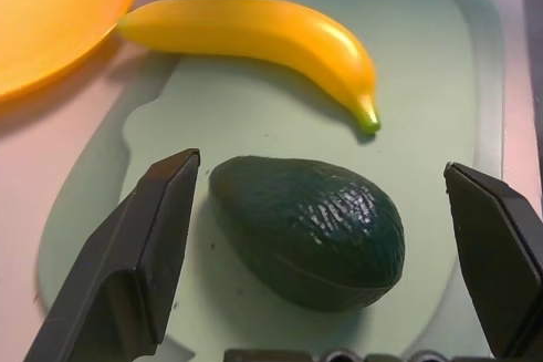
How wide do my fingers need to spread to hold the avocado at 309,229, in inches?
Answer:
2.9 in.
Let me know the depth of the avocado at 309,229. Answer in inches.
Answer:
6.4 in.
